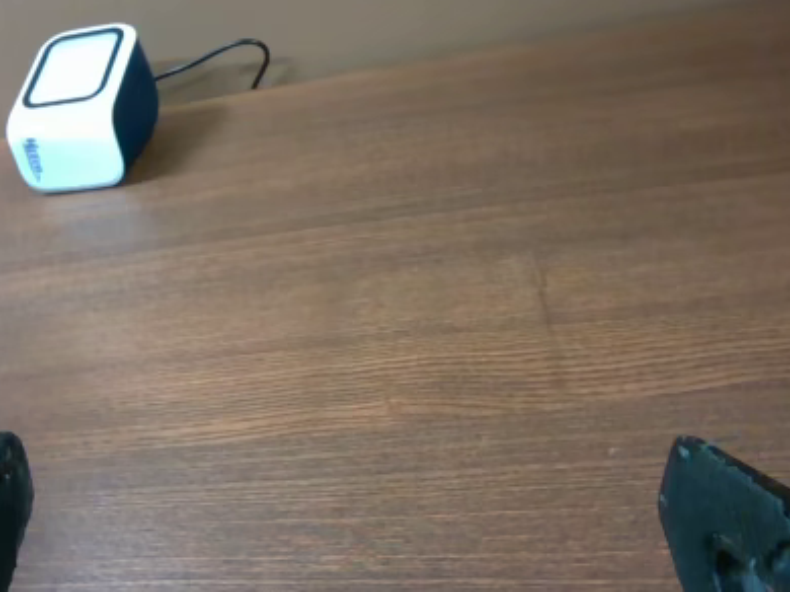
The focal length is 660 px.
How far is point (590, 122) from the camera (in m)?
0.44
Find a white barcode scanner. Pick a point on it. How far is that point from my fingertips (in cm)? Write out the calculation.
Where the fingertips would meet: at (344, 466), depth ≈ 9.5 cm
White barcode scanner: at (84, 114), depth ≈ 47.6 cm
Forward = object depth − fingertip depth = 47.6 − 9.5 = 38.1 cm
Right of the fingertips ≈ -19.0 cm
Down from the fingertips ≈ -11.5 cm
Straight-line distance = √(forward² + right² + down²) = √(38.1² + (-19.0)² + (-11.5)²) = 44.1 cm
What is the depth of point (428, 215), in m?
0.39
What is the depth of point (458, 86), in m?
0.52
